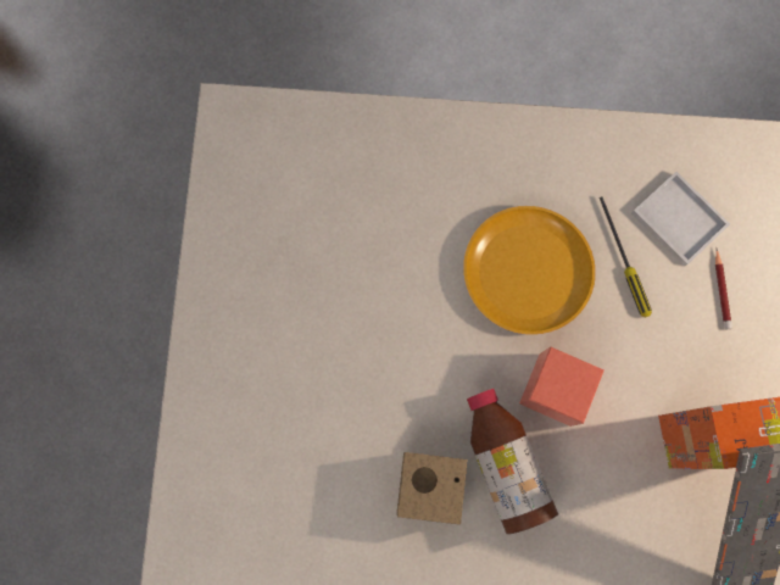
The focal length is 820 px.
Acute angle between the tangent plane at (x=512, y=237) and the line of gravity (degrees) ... 90
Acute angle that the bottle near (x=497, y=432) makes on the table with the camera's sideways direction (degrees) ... 69
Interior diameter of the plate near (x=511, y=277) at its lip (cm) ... 13
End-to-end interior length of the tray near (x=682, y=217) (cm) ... 8
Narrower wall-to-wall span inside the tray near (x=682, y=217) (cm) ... 6
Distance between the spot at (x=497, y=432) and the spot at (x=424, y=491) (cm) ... 9
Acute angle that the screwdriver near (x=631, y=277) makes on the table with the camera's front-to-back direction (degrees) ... 23
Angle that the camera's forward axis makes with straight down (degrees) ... 12
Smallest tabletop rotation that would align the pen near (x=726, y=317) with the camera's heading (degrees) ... 8
